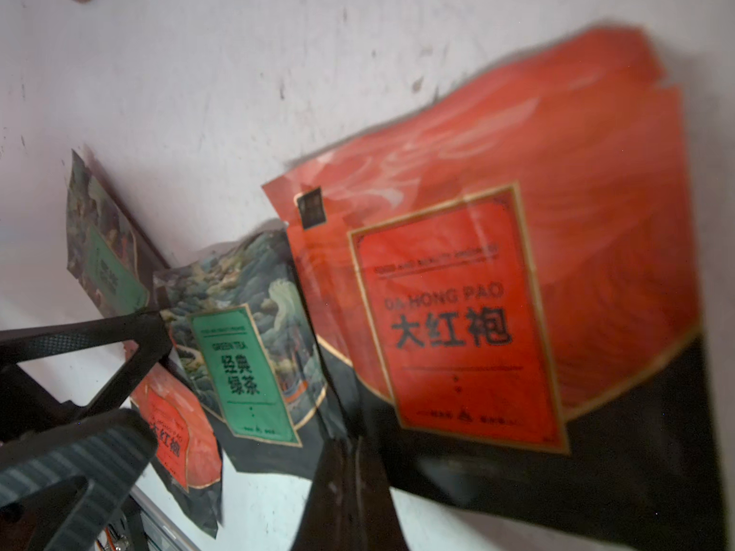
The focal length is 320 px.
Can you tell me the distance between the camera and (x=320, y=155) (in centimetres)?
7.7

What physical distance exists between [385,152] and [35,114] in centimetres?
21.9

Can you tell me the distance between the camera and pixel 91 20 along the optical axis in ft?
0.388

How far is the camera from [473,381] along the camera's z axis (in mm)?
72

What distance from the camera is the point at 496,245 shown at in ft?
0.201

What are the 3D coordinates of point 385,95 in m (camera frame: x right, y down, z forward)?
(0.004, -0.037, 0.070)

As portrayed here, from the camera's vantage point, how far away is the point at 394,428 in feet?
0.288

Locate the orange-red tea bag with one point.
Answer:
(458, 311)

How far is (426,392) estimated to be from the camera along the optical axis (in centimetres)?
7.8

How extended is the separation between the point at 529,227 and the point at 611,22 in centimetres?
3.0

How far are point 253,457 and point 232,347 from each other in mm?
48

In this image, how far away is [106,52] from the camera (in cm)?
11.8

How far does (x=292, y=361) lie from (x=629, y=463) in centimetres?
8.4

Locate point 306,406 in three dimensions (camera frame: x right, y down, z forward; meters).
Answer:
(-0.020, 0.040, 0.104)

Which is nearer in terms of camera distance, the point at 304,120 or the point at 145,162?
the point at 304,120

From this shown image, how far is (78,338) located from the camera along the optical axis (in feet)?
0.434

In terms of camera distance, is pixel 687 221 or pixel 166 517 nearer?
pixel 687 221

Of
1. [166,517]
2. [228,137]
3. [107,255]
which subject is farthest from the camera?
[166,517]
